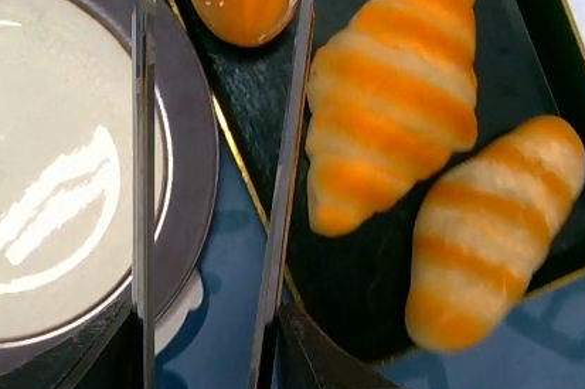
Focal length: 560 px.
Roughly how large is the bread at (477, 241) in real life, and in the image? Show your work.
True size ≈ 12.9 cm
Edge pixels: (423, 347), (543, 116)
Size in the image = √((543 − 423)² + (347 − 116)²) = 260 px
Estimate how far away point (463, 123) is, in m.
0.247
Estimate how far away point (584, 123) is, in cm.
28.5
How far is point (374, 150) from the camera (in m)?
0.249
